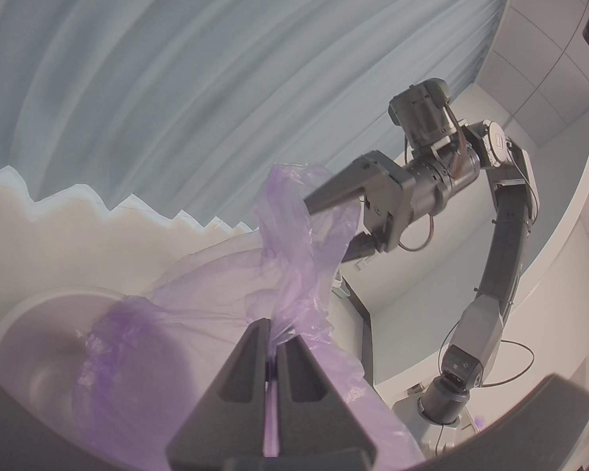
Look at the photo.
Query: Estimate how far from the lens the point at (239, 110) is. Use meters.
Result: About 0.474 m
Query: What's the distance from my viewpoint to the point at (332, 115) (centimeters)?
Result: About 73.3 cm
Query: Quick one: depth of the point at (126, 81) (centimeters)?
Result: About 25.0 cm
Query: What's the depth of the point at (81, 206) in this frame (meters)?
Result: About 0.364 m
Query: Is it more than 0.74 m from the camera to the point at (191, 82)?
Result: No
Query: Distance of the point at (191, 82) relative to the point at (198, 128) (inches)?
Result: About 6.1 in
